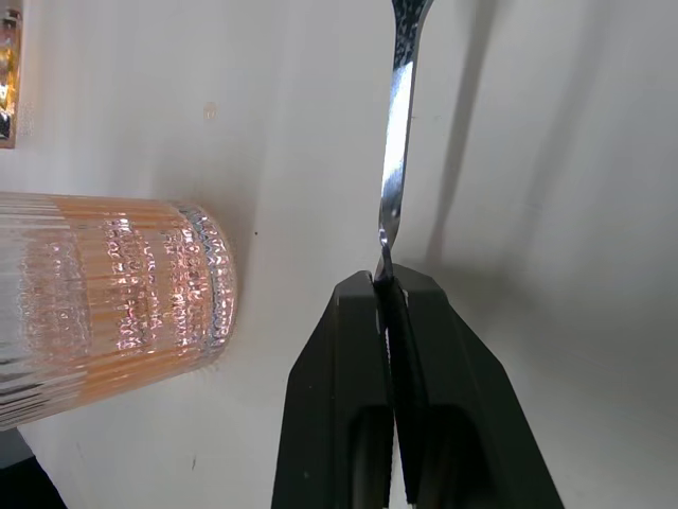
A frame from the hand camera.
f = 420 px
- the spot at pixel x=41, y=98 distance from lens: 24.7 cm
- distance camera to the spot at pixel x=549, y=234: 8.6 cm
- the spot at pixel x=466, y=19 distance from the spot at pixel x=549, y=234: 5.2 cm
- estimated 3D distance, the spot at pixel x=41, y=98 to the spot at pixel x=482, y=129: 26.9 cm
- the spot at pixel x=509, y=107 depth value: 9.0 cm
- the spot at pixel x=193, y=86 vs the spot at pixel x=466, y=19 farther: The spot at pixel x=193, y=86
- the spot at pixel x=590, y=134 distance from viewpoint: 8.1 cm
